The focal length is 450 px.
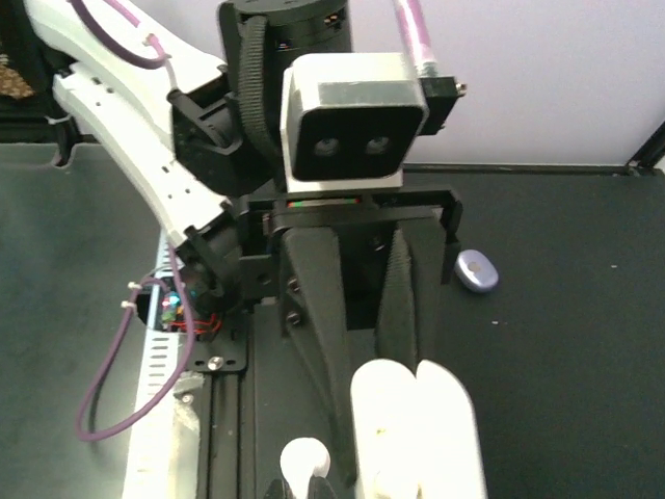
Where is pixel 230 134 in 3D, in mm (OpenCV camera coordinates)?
(-66, -73, 283)

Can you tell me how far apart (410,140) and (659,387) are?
0.593 meters

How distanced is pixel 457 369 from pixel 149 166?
415 millimetres

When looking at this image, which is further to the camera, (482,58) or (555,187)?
(555,187)

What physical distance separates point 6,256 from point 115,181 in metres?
0.182

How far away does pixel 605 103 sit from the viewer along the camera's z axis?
2.596 ft

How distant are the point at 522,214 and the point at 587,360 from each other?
23.9 centimetres

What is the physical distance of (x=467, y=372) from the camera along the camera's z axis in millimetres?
550

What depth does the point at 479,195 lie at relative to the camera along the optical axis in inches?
29.17

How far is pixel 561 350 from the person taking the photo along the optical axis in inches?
23.17

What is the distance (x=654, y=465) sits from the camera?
51.8 centimetres

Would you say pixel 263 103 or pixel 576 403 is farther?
pixel 576 403

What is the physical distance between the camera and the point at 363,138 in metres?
0.151

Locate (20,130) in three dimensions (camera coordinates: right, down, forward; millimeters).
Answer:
(-515, -197, 690)

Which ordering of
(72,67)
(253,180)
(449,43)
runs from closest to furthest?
1. (253,180)
2. (72,67)
3. (449,43)

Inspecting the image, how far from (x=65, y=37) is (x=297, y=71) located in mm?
331

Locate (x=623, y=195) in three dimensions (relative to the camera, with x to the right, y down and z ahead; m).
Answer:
(0.477, -0.088, 0.787)

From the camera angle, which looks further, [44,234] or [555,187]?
[555,187]

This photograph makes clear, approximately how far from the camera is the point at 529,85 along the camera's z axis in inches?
29.25

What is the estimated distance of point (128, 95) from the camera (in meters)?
0.373

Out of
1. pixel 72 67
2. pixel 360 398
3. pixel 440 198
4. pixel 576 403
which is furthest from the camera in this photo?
pixel 576 403

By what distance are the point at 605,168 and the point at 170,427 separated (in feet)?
2.711

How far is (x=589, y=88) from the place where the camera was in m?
0.761
